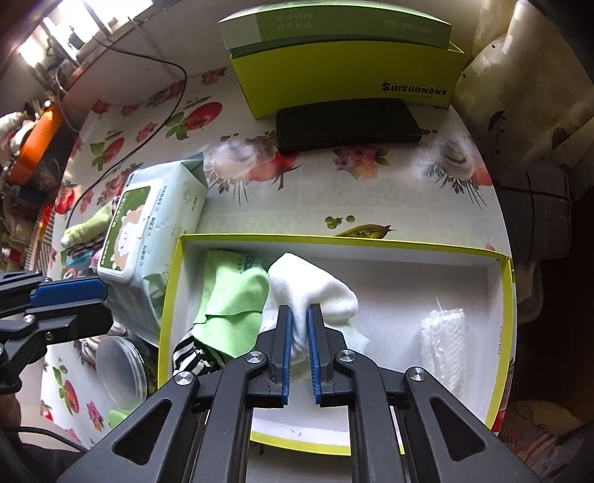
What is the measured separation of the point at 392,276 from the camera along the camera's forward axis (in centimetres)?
17.2

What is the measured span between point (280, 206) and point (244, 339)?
123 mm

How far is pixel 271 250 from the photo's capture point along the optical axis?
18.2cm

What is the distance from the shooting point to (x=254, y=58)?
174 mm

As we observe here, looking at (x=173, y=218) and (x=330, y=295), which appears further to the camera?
(x=173, y=218)

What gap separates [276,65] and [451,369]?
320 mm

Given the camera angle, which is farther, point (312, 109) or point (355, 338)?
point (312, 109)

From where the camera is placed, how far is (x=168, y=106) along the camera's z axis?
335mm

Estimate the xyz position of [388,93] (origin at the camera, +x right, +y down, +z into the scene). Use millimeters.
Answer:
(115, -199, 218)

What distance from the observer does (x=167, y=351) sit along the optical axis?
16.2 centimetres

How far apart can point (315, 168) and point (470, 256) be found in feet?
0.548

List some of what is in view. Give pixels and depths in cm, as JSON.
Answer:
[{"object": "green cloth", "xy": [230, 300], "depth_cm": 16.1}, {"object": "white gauze roll", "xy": [444, 341], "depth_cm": 12.5}, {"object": "white sock", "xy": [315, 292], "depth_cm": 13.2}, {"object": "black-and-white striped sock", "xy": [193, 358], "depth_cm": 15.0}, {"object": "shallow yellow-rimmed box lid", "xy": [334, 240], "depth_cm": 16.0}]

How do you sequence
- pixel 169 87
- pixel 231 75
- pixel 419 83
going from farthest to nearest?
pixel 169 87 → pixel 231 75 → pixel 419 83

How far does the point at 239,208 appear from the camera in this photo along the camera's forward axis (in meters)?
0.221

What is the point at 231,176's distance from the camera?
0.776 ft

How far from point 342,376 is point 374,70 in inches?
11.28

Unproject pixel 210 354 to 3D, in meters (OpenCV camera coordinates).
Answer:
(-0.066, 0.078, 0.155)

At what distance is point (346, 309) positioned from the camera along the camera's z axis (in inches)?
5.54
